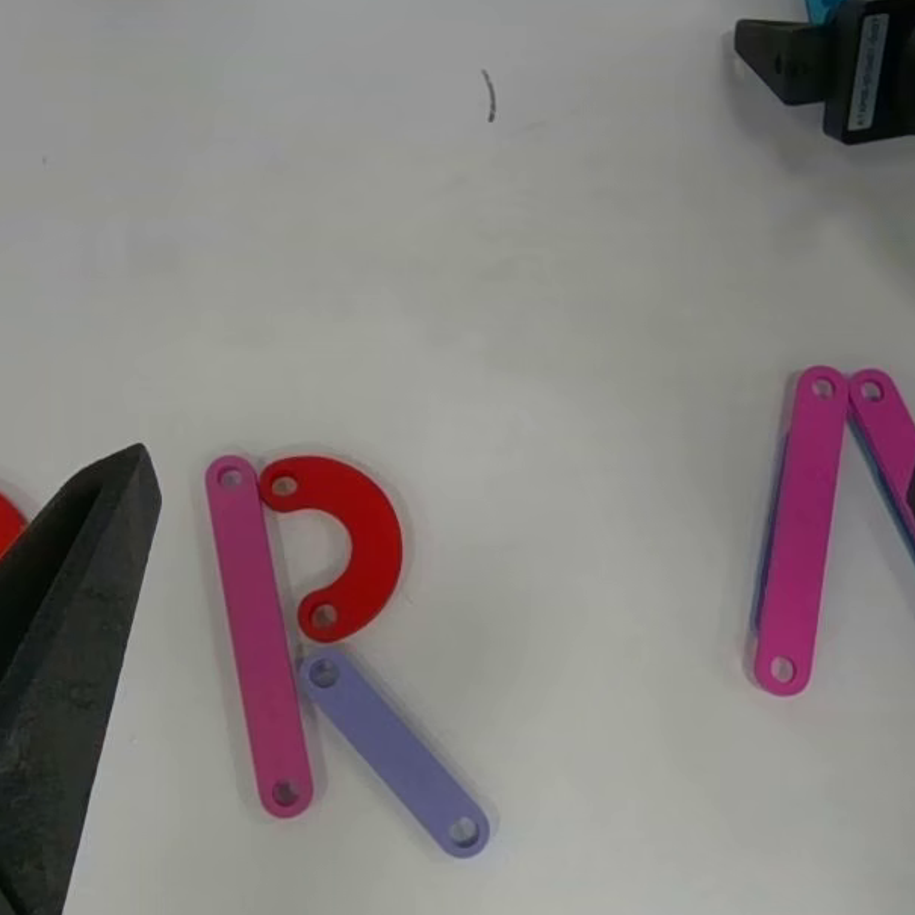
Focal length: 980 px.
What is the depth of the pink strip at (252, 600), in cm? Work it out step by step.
Real size ≈ 13.1 cm
Opposite edges: (226, 455), (291, 817)
Size in the image = √((291 - 226)² + (817 - 455)²) = 368 px
Distance = focal length · real size / size in the image = 980 · 13.1 / 368 = 34.9 cm
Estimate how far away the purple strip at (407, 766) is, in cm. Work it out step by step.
Real size ≈ 8.8 cm
Opposite edges: (309, 655), (480, 849)
Size in the image = √((480 - 309)² + (849 - 655)²) = 259 px
Distance = focal length · real size / size in the image = 980 · 8.8 / 259 = 33.3 cm
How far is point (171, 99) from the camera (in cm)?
42.0
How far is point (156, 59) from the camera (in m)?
0.43
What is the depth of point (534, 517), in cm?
37.0
